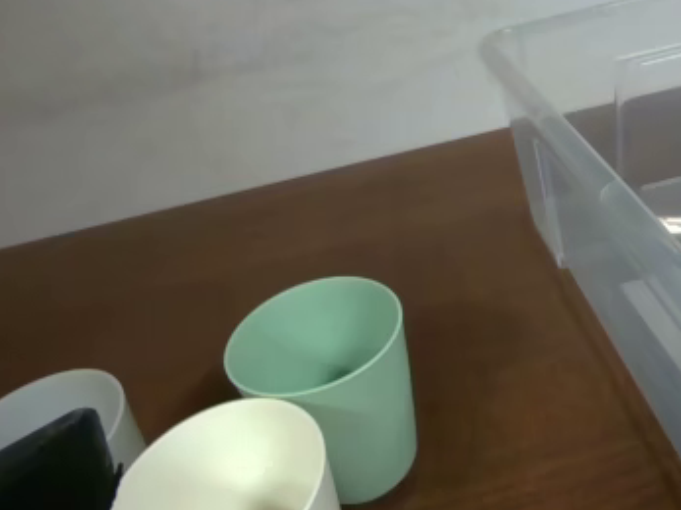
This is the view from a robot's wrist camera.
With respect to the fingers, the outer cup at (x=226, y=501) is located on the left.
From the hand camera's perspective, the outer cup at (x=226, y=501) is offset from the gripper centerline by 0.14 metres down.
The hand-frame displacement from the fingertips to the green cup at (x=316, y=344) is 0.05 metres to the left, 0.13 metres down and 0.19 metres forward.
